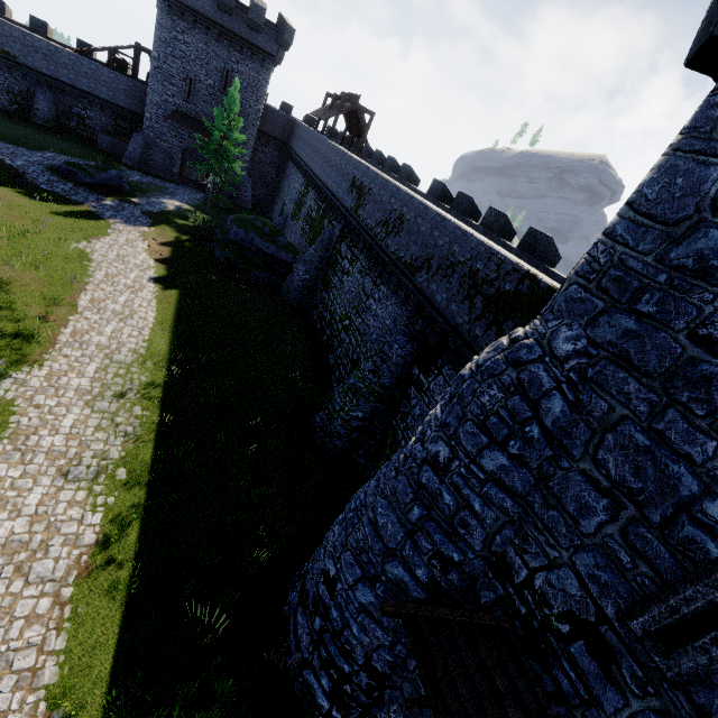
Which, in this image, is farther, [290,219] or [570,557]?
[290,219]

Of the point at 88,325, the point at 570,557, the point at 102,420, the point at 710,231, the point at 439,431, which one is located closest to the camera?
the point at 710,231

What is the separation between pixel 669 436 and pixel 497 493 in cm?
245

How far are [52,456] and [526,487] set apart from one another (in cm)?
1261

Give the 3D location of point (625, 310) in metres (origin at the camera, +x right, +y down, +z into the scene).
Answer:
(3.62, -0.66, 4.88)

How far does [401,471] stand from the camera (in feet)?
24.2

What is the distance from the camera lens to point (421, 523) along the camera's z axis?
671 cm

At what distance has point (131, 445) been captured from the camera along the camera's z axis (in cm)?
1181

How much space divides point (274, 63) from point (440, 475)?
43.0 meters

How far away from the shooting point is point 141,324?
17.0 meters

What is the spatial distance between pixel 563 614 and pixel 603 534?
1.28 meters

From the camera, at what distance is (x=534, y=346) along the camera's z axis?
5.65 metres

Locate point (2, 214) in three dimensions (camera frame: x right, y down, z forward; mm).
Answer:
(-18355, -7429, 18500)

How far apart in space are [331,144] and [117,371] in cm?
2181

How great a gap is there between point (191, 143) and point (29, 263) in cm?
2651

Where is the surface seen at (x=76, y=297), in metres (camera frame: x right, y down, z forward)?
(-12.87, -2.79, 16.38)

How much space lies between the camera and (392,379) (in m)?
14.2

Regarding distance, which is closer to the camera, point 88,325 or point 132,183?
point 88,325

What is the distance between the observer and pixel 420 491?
22.2 ft

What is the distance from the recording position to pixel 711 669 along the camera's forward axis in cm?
358

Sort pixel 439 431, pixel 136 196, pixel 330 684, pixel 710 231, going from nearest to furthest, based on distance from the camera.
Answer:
pixel 710 231
pixel 439 431
pixel 330 684
pixel 136 196

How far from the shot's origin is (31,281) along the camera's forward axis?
620 inches

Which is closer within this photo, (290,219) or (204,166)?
(204,166)
